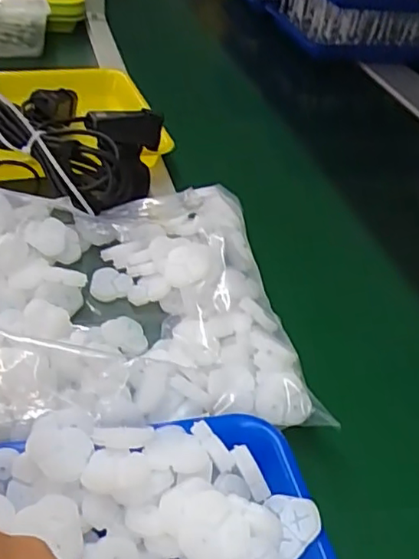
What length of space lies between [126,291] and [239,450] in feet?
0.69

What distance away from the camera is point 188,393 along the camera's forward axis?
393 millimetres

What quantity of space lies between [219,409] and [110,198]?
0.25 metres

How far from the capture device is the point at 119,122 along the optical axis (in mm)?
606

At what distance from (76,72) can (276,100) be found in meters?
0.40

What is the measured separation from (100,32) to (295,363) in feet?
2.91

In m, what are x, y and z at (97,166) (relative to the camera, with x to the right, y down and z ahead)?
(-0.104, -0.104, 0.554)

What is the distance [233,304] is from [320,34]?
28.51 inches

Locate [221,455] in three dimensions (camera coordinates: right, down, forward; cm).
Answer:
(0.7, 10.3, 33.7)

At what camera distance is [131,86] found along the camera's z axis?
0.86m

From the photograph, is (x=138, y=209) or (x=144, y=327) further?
(x=138, y=209)

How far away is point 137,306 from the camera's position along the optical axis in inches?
19.45

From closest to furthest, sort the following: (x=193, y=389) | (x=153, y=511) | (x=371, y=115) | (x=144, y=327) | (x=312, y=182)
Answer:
1. (x=153, y=511)
2. (x=193, y=389)
3. (x=144, y=327)
4. (x=371, y=115)
5. (x=312, y=182)

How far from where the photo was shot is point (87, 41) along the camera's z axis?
3.569 ft

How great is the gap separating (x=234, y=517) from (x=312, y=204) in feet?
3.40

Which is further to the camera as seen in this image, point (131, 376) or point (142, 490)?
point (131, 376)

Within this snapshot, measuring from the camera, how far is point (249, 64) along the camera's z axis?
4.020 feet

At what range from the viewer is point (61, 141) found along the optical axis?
552 mm

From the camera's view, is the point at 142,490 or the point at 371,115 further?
the point at 371,115

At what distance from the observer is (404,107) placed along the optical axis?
100.6 cm

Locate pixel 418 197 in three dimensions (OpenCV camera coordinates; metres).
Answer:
(0.410, -0.158, 1.210)

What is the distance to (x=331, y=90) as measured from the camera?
3.338ft

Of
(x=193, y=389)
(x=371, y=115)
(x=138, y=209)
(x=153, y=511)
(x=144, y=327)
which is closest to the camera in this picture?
(x=153, y=511)
